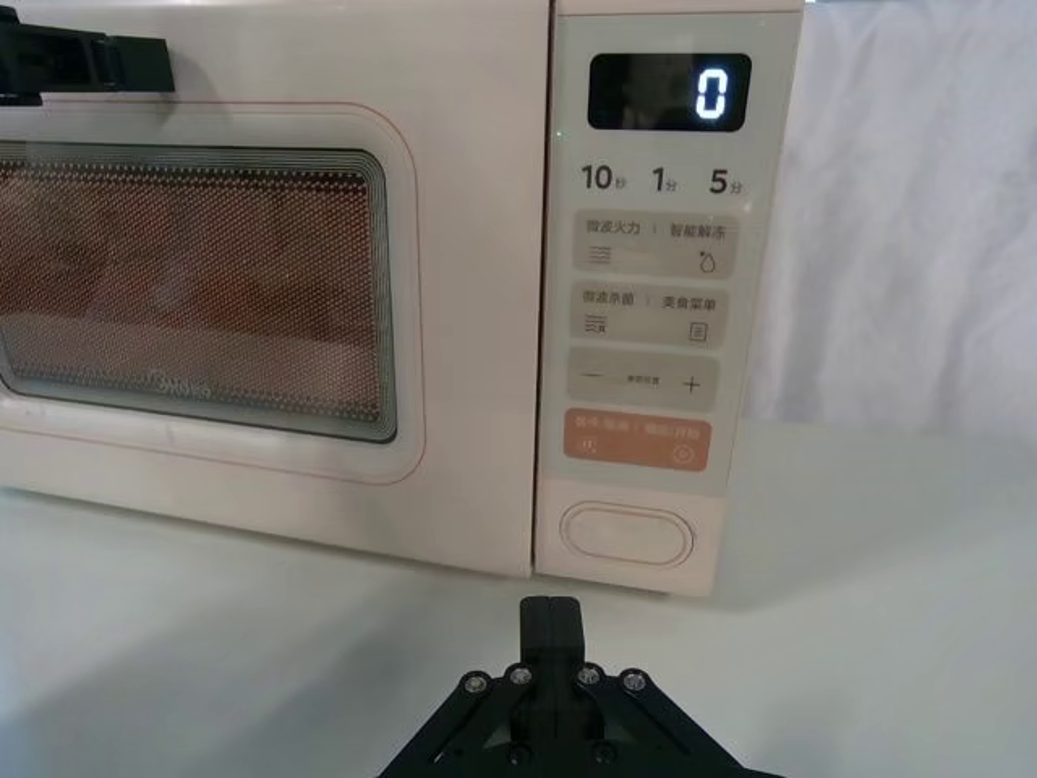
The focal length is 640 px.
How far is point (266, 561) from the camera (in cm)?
32.2
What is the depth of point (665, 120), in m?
0.215
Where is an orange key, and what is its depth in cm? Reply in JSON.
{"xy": [637, 440], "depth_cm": 26.0}
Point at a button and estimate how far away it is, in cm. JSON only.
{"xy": [627, 534], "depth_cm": 27.8}
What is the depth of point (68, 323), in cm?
31.1
